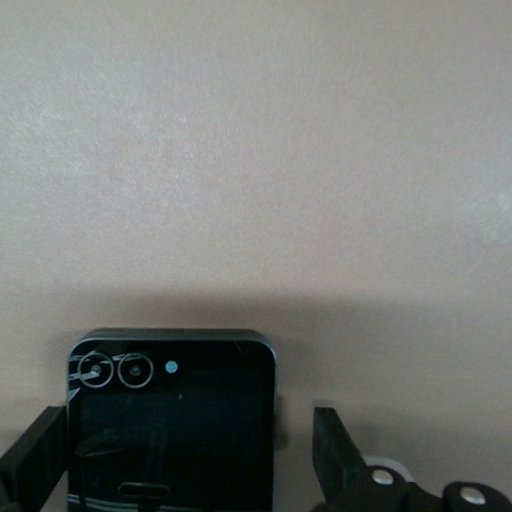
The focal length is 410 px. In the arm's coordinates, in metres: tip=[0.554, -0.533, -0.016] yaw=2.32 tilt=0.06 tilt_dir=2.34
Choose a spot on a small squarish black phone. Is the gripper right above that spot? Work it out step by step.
Small squarish black phone: pixel (173, 421)
Where the gripper would land: (191, 416)
Gap right in the image ≈ -0.005 m
Gap up in the image ≈ 0.012 m
Image right, in the arm's axes = (cos(yaw), sin(yaw)) = (cos(2.32), sin(2.32)) = (-0.681, 0.732)
Image up, in the arm's axes = (-sin(yaw), cos(yaw)) = (-0.732, -0.681)
Move = gap right × image right + gap up × image up = -0.005 × (-0.681, 0.732) + 0.012 × (-0.732, -0.681) = (-0.005, -0.012) m
Goal = tip + move = (0.554, -0.533) + (-0.005, -0.012) = (0.549, -0.545) m
Distance to move = √((-0.005)² + (-0.012)²) = 0.013 m
Lined up (within 0.02 m)? 0.013 < 0.02, so yes
